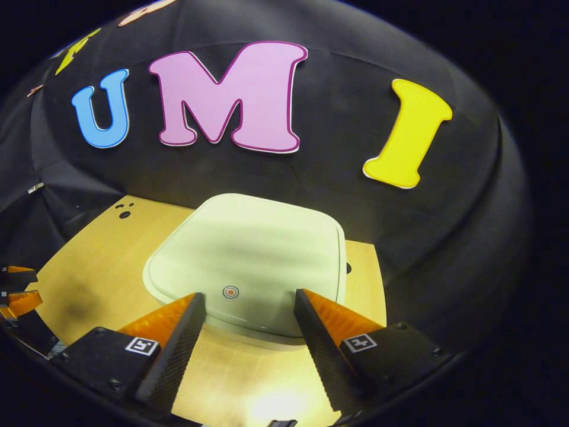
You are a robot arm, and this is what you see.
(1) Tell me if the surface at column 301, row 114 is nearer to the camera than 0.65 m.
Solution: Yes.
(2) From this vantage point, how far off is the surface at column 120, row 178? (Unit: meters)
Solution: 0.509
(3) Which one is closer up, the surface at column 364, row 266 or the surface at column 249, row 93?
Solution: surface at column 249, row 93
(4) Tell me the distance between the surface at column 301, row 114 and the surface at column 120, row 178. (Unit: meters)
Solution: 0.675
(5) How far off is the surface at column 230, row 220 from whoever took this picture? (Unit: meters)
Solution: 0.238
